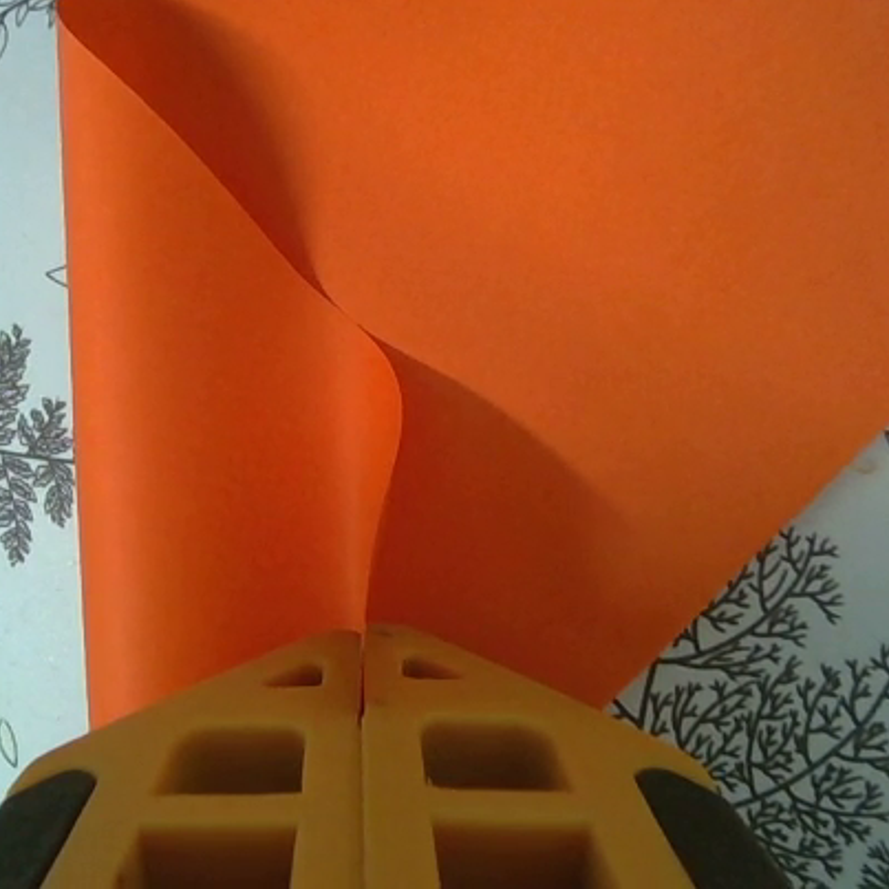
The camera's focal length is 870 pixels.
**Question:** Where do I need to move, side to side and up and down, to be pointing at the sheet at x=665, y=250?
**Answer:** right: 3 cm, then up: 4 cm

